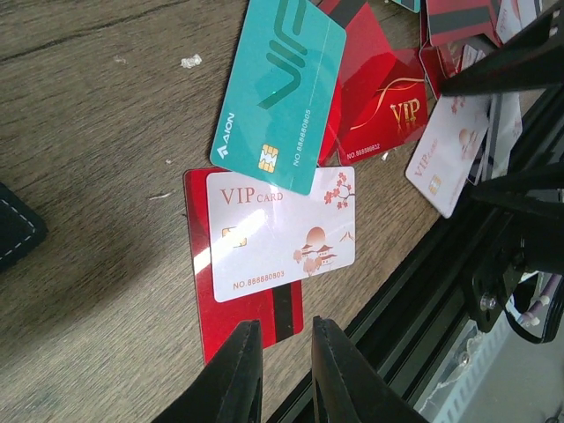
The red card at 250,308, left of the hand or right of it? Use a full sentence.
To bring the tool in line with the red card at 250,308, nudge it left.
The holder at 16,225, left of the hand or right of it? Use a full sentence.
To bring the tool in line with the holder at 16,225, nudge it left.
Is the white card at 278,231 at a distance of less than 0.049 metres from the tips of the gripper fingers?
No
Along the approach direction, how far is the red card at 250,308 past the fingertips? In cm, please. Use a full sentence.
Looking down the gripper's axis, the fingertips are behind the red card at 250,308 by 5.1 centimetres.
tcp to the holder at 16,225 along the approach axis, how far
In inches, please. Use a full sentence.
The fingertips would draw level with the holder at 16,225 after a forward move of 0.7 inches.
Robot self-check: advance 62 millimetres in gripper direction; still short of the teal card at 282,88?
Yes
